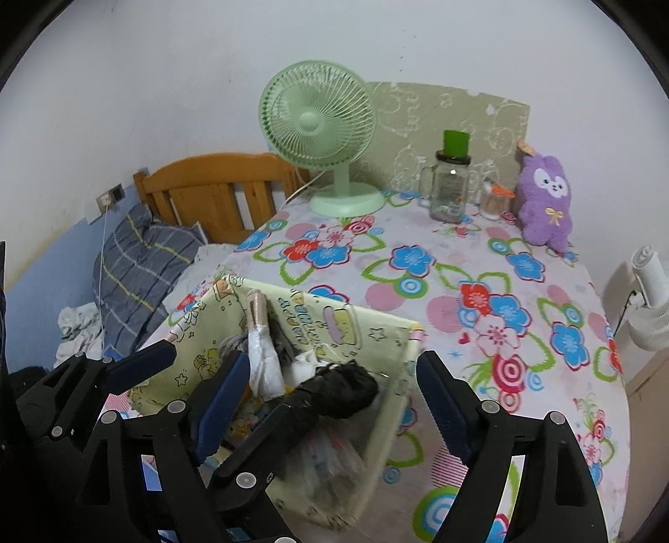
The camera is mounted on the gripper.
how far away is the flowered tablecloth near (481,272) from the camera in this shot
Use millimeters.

362mm

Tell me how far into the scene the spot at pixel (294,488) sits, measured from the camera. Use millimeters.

108mm

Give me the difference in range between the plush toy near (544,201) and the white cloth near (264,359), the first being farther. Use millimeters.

177mm

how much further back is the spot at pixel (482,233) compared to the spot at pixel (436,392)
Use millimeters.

358mm

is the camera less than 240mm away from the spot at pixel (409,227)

nope

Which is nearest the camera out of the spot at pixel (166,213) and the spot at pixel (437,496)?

the spot at pixel (437,496)

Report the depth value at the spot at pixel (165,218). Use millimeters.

1025mm

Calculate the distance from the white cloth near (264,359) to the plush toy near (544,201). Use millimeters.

563mm

